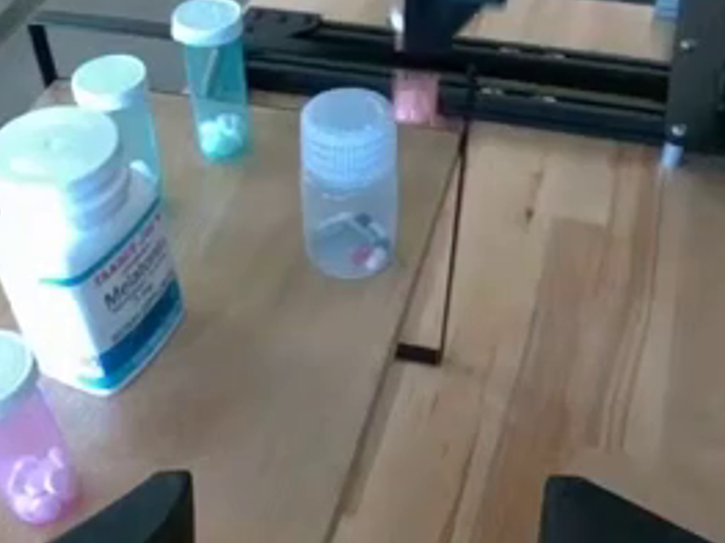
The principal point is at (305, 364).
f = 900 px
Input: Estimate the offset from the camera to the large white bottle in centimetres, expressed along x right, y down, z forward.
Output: [-6.5, -3.5, 25.1]
